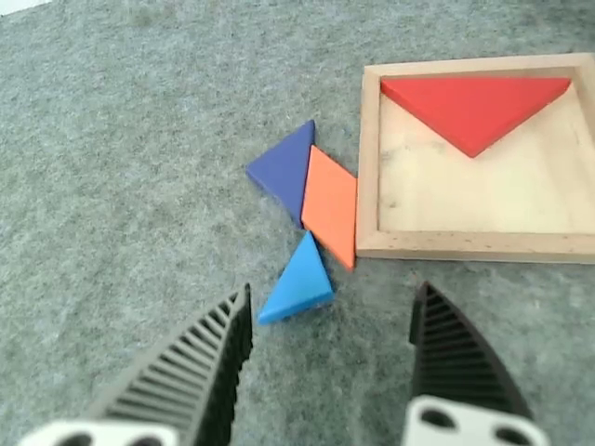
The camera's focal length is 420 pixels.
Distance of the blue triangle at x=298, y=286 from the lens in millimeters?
179 mm
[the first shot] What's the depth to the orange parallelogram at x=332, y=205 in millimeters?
203 mm
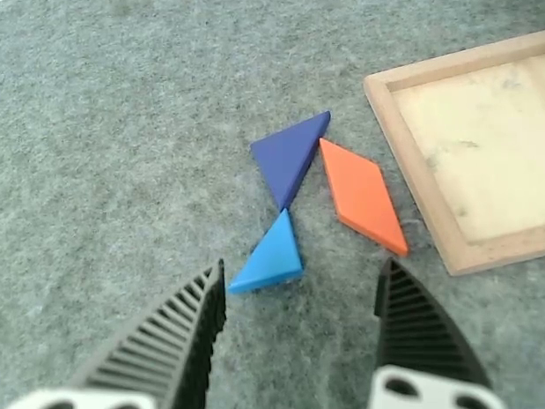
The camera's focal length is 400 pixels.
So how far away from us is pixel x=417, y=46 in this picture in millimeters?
241 mm
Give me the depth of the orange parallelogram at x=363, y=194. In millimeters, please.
193 mm
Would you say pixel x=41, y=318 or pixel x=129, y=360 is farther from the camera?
pixel x=41, y=318
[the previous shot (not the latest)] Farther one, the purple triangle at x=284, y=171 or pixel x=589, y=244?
the purple triangle at x=284, y=171
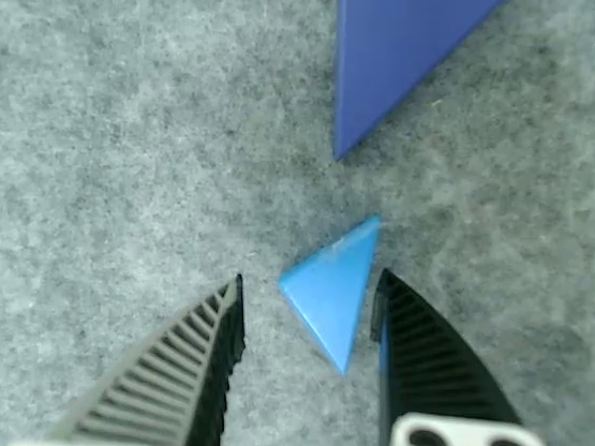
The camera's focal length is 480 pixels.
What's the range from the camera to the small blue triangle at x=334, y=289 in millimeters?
137 mm
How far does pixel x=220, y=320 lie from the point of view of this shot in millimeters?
108 mm
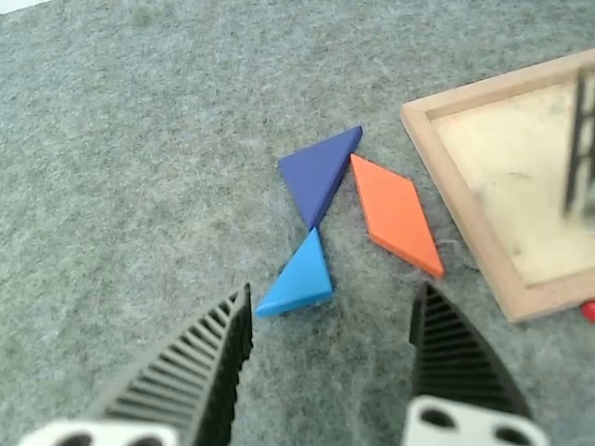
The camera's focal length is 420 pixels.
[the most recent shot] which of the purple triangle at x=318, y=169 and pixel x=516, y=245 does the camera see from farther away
the purple triangle at x=318, y=169
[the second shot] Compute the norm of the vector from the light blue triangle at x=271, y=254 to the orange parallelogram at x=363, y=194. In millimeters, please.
53 mm
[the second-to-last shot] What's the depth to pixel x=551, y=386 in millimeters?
152 mm
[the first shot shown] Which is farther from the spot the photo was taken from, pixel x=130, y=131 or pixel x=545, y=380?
pixel x=130, y=131
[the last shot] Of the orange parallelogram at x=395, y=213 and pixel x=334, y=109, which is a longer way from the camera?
pixel x=334, y=109
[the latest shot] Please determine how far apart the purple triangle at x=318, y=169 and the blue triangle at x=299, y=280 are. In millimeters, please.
61 mm
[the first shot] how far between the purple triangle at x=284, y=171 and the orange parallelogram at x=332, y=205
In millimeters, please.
32 mm
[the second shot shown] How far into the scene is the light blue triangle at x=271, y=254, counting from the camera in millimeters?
181 mm
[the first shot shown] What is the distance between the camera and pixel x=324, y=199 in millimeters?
204 mm
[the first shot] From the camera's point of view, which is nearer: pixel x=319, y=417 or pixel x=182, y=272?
pixel x=319, y=417
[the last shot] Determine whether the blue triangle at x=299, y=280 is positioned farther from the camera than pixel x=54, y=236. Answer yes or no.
no
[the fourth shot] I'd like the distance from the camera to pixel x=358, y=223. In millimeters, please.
199 mm
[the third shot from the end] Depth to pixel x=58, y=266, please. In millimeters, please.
207 mm
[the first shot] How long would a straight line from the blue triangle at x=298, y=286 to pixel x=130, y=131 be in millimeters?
155 mm
